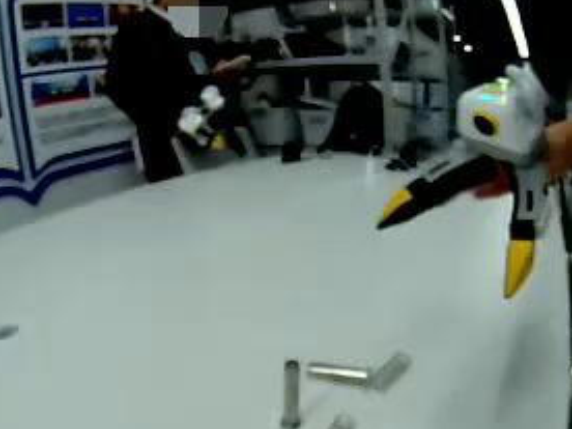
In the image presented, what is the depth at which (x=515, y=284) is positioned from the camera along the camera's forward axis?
1.043 feet

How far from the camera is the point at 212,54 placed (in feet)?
5.828

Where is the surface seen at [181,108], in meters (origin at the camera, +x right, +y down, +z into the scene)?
(-0.366, -0.404, 1.576)

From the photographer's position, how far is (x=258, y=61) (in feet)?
8.299

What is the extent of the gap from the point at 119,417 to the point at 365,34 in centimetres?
231.2

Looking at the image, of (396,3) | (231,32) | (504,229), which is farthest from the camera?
(231,32)

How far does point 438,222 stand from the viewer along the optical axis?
89.2 centimetres

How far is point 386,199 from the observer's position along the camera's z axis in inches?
42.36

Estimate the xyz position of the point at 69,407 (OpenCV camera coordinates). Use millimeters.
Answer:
(-190, 165, 325)

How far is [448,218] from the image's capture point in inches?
36.32

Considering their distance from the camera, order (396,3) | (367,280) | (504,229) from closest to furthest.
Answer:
1. (367,280)
2. (504,229)
3. (396,3)

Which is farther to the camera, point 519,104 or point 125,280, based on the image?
point 125,280

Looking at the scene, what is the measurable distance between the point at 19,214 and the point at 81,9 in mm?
1270

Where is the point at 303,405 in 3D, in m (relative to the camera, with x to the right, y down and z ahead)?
(0.018, 0.155, 0.339)

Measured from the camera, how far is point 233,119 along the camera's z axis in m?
1.689

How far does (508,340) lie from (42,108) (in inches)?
93.49

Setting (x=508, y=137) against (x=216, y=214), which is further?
(x=216, y=214)

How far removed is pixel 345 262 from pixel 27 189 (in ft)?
6.669

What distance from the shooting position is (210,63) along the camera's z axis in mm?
1757

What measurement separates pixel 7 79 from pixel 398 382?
2.316m

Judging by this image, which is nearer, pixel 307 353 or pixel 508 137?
pixel 508 137

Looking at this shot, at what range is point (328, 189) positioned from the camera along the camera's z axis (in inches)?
46.40

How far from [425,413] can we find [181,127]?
1.361 m
